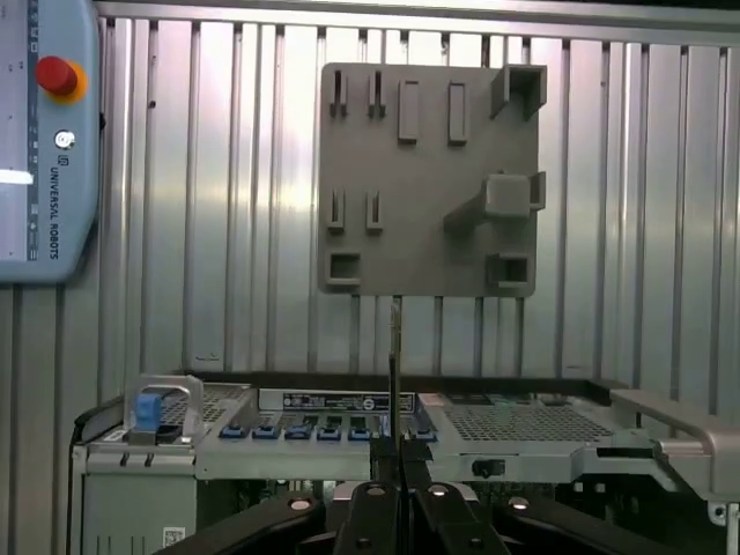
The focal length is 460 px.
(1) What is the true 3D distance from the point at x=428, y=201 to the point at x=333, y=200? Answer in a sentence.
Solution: The point at x=333, y=200 lies at a distance from the point at x=428, y=201 of about 9.0 cm.
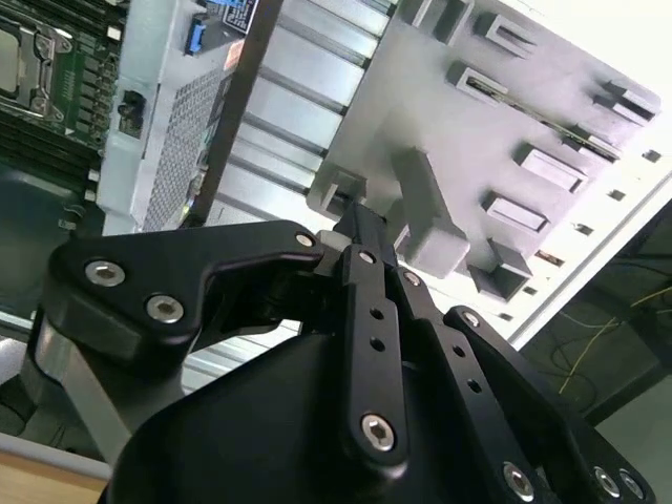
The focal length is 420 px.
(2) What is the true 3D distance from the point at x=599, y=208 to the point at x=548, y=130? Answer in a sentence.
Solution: The point at x=548, y=130 lies at a distance from the point at x=599, y=208 of about 9.9 cm.
